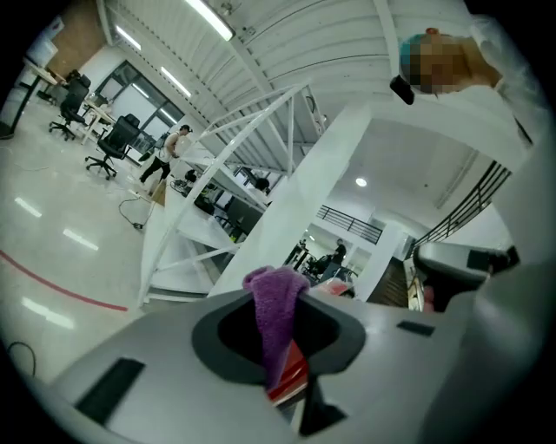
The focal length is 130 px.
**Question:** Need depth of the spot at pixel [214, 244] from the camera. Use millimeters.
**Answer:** 786 mm, roughly.

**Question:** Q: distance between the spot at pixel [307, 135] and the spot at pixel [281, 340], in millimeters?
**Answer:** About 1389 mm, straight-line.

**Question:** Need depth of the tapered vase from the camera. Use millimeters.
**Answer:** I don't see the tapered vase anywhere in the frame.

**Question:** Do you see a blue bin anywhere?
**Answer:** no

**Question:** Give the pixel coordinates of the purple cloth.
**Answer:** [276, 323]

